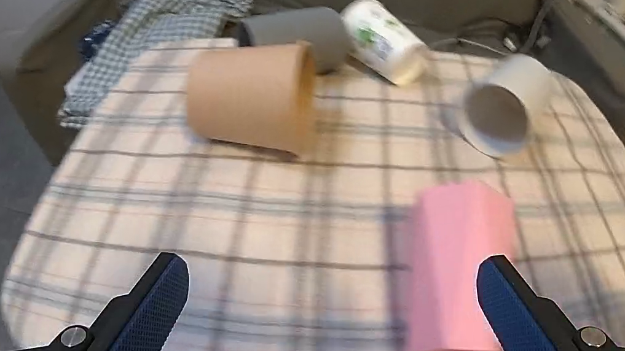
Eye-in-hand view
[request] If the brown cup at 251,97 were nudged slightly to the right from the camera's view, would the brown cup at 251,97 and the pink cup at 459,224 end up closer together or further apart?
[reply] closer together
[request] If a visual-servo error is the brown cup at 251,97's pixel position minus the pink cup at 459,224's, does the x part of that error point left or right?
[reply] left
